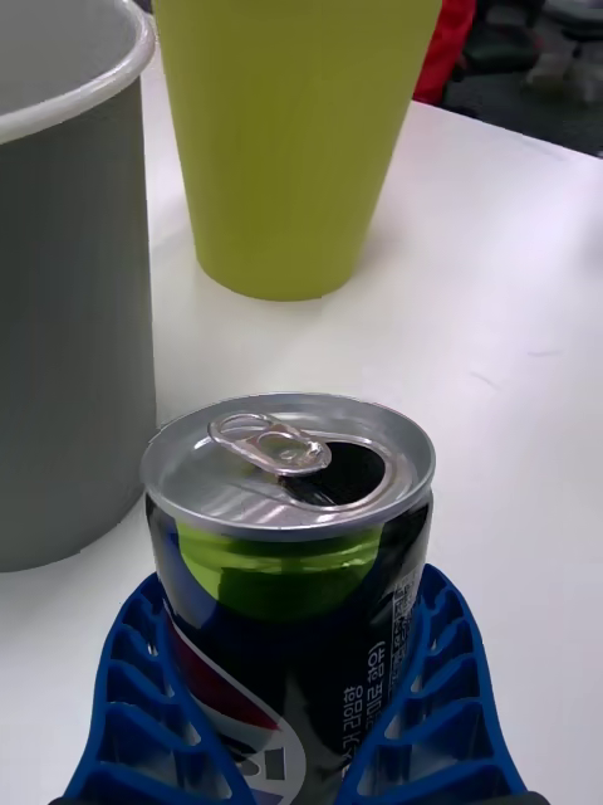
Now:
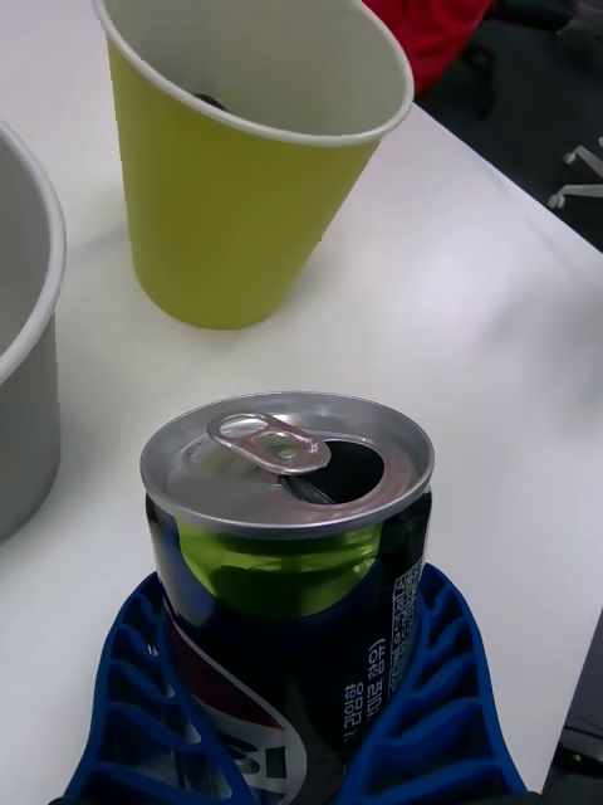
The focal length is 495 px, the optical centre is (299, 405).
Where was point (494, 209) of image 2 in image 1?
[539, 169]
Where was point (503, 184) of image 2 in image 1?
[539, 149]
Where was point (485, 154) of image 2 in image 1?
hidden
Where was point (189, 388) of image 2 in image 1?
[279, 357]
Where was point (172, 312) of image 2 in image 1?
[245, 291]
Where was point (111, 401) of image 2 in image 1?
[199, 380]
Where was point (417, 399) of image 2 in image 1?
[529, 335]
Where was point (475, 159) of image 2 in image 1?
[503, 135]
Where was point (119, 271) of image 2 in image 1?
[184, 268]
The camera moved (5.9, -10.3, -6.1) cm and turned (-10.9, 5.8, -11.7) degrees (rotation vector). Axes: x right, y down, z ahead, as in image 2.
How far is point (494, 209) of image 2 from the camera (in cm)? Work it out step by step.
Match in image 1: (539, 169)
Lens distortion: small
With the camera's turn undone = (539, 169) rotated by (10.9, -5.8, 11.7) degrees = (556, 112)
Parallax in y = 112 - 209 = -97 px
Pixels from centre = 112 - 405 = -293 px
Depth = (focal length · move down - pixels from centre · move ahead) / parallax = (495 · (-10.3) - (-293) · (-6.1)) / (-97) = (-5098.5 - 1787.3) / (-97) = -6885.8 / (-97) = 71.0 cm
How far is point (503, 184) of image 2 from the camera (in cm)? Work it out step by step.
Match in image 1: (539, 149)
Lens distortion: small
With the camera's turn undone = (539, 149) rotated by (10.9, -5.8, 11.7) degrees = (562, 89)
Parallax in y = 89 - 184 = -95 px
Pixels from centre = 89 - 405 = -316 px
Depth = (focal length · move down - pixels from centre · move ahead) / parallax = (495 · (-10.3) - (-316) · (-6.1)) / (-95) = (-5098.5 - 1927.6) / (-95) = -7026.1 / (-95) = 74.0 cm
